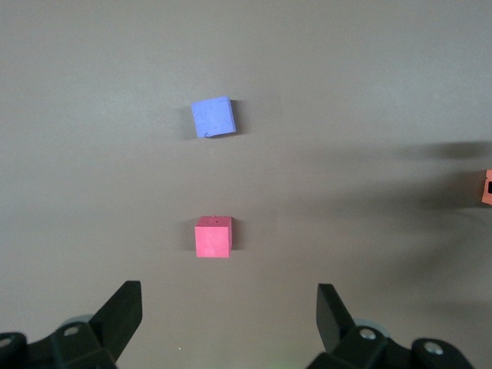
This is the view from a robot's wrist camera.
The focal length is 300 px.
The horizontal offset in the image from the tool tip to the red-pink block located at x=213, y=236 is 5.3 centimeters to the left.
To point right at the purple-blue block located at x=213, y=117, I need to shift 4.8 centimeters to the left and 14.9 centimeters up.
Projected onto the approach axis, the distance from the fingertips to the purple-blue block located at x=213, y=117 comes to 34.1 centimeters.
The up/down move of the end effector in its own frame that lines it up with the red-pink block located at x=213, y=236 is 5.7 centimeters down.
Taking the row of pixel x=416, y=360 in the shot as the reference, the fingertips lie above it.
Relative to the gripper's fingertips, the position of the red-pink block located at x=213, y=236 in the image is higher.
